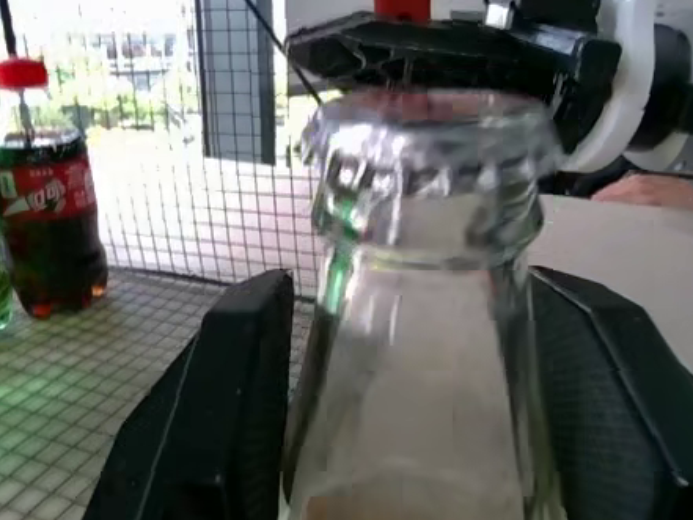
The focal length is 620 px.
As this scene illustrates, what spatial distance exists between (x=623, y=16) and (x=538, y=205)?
0.453ft

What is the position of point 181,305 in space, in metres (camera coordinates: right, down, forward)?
(-0.109, 0.030, 0.414)

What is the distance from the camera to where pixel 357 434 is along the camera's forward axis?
0.084 meters

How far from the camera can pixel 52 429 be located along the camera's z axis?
297 millimetres

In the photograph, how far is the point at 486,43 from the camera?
0.178 m

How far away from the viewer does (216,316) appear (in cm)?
8.5

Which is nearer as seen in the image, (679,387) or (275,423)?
(679,387)

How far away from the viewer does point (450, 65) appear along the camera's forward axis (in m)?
0.178

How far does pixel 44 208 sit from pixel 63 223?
0.015 metres

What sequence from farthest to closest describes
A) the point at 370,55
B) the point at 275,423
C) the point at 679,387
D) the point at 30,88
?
the point at 30,88 > the point at 370,55 > the point at 275,423 > the point at 679,387

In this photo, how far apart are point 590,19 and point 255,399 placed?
169 mm

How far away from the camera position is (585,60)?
0.173 meters

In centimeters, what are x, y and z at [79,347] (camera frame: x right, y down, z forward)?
(-15.7, 5.2, 36.6)

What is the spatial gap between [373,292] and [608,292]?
0.106ft

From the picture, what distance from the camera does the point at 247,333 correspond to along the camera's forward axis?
0.082m

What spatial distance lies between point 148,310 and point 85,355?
5.9 centimetres

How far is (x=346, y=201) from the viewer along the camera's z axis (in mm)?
83

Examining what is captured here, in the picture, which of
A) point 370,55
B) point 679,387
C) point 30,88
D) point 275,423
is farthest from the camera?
point 30,88

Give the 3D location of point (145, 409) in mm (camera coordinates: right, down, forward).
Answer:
(-23, 17, 70)

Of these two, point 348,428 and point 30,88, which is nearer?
point 348,428

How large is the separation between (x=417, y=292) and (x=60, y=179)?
34.2cm

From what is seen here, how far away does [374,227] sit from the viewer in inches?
3.18

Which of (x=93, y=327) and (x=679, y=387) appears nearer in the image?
(x=679, y=387)
